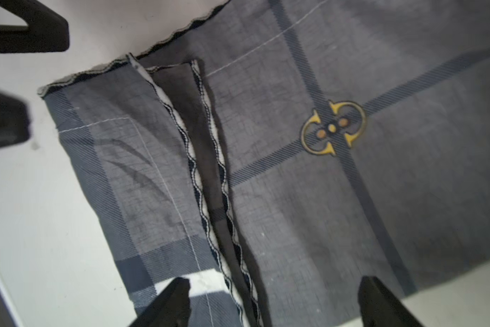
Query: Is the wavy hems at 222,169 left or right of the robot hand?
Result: left
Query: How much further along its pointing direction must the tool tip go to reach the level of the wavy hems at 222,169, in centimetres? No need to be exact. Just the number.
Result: 7
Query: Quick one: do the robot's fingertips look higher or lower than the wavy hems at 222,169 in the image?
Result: lower
